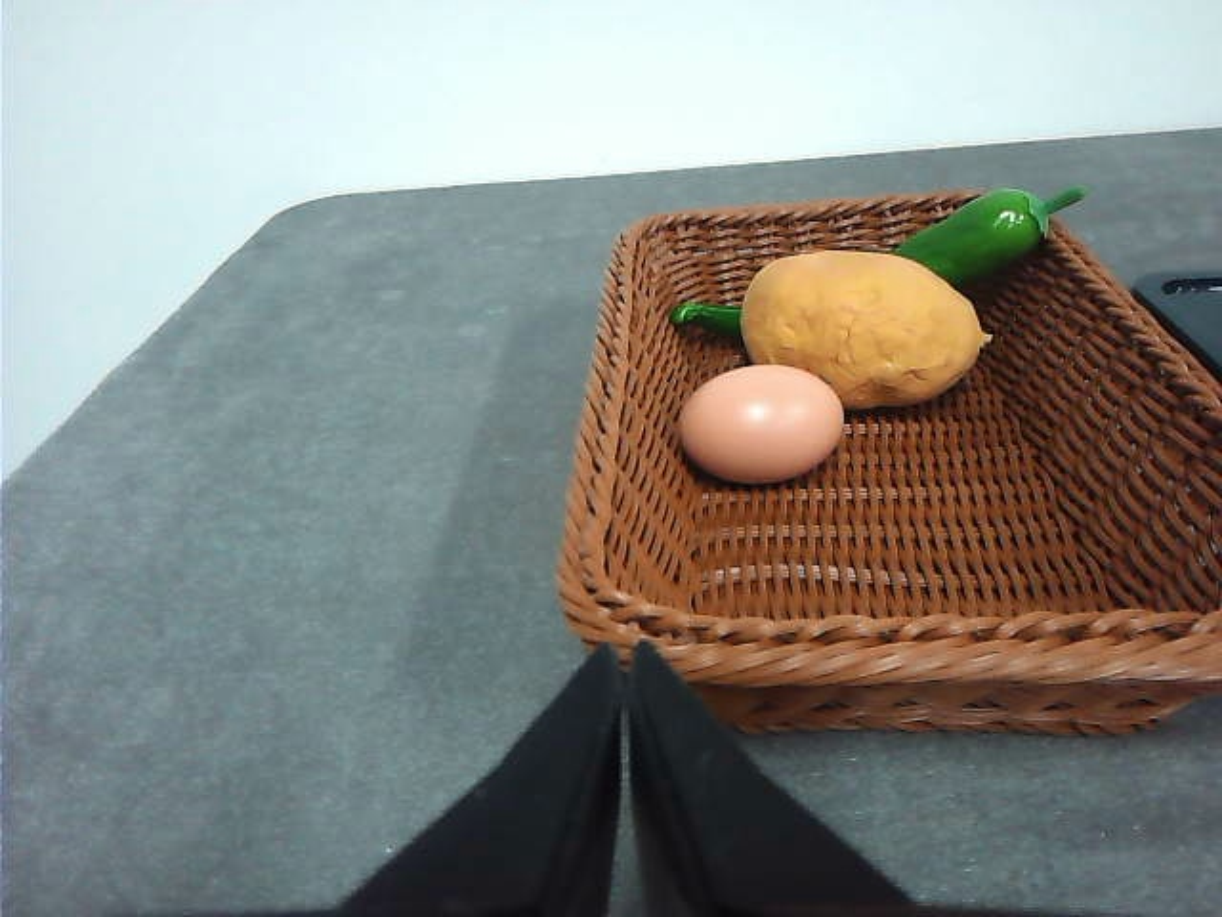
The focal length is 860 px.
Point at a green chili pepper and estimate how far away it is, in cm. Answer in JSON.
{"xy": [990, 234], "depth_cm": 36.3}
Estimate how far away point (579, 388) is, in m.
0.414
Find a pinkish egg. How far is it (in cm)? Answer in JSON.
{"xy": [760, 423], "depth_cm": 30.2}
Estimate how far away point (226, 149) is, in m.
0.678
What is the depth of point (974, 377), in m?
0.375
